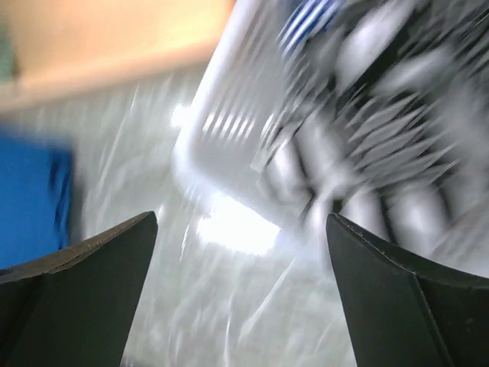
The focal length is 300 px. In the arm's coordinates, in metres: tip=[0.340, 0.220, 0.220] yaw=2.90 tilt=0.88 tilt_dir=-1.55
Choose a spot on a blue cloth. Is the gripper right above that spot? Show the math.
Blue cloth: at (36, 177)
Going straight down, the gripper lands at: (288, 198)
Gap right in the picture ≈ -0.367 m
Gap up in the picture ≈ 0.016 m
Picture right, in the arm's axes = (cos(yaw), sin(yaw)) = (cos(2.90), sin(2.90)) = (-0.971, 0.239)
Picture up, in the arm's axes = (-sin(yaw), cos(yaw)) = (-0.239, -0.971)
Move = gap right * picture right + gap up * picture up = -0.367 * (-0.971, 0.239) + 0.016 * (-0.239, -0.971) = (0.353, -0.103) m
Target = tip + move = (0.340, 0.220) + (0.353, -0.103) = (0.693, 0.117) m
Length of the move = sqrt(0.353^2 + (-0.103)^2) = 0.368 m
Lined up (within 0.02 m)? 0.368 >= 0.02, so no
